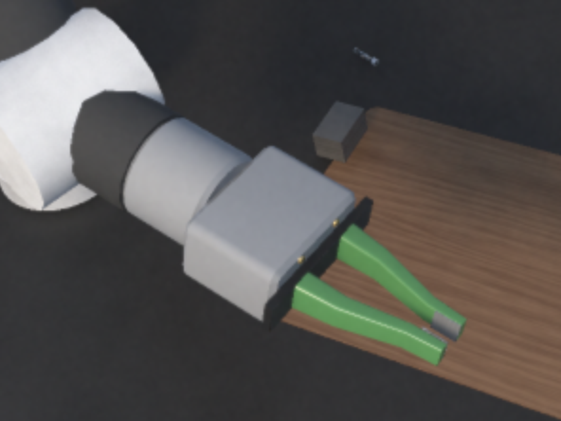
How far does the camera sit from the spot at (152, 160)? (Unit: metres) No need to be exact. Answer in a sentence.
Seen from the camera, the spot at (152, 160) lies at a depth of 0.76m.
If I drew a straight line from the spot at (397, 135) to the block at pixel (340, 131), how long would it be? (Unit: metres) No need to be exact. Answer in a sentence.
In the real scene, the spot at (397, 135) and the block at pixel (340, 131) are separated by 0.05m, point to point.
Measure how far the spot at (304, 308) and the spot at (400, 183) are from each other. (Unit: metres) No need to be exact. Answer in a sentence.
Between the spot at (304, 308) and the spot at (400, 183), the distance is 0.37m.
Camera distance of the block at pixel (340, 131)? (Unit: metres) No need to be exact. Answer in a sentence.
From where the picture was taken, the block at pixel (340, 131) is about 1.10m away.
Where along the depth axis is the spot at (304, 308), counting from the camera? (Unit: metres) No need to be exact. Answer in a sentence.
The spot at (304, 308) appears at a camera distance of 0.73m.
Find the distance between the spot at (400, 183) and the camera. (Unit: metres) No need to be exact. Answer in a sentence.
From the lens, the spot at (400, 183) is about 1.08m away.
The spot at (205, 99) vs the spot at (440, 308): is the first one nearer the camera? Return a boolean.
false
